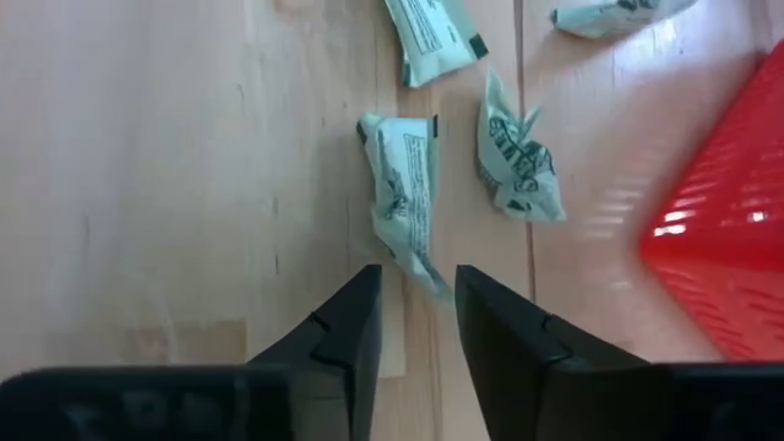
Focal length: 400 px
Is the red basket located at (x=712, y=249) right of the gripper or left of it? right
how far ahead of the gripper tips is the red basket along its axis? approx. 8 millimetres
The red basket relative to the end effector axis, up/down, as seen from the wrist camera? up by 7 millimetres
